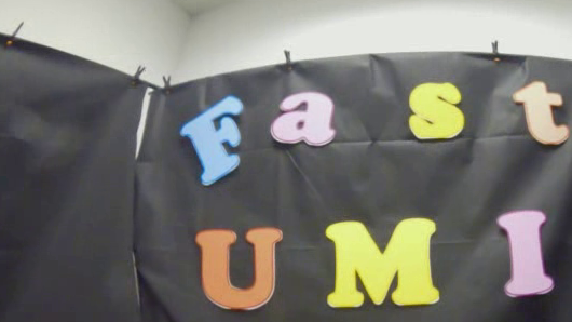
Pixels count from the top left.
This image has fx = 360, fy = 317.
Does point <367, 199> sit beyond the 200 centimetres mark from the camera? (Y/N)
N
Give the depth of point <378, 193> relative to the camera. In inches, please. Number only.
43.7
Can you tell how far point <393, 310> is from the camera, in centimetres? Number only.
93.4
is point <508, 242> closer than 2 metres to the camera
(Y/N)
Y
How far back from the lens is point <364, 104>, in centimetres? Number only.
126.1
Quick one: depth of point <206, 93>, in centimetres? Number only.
136.7
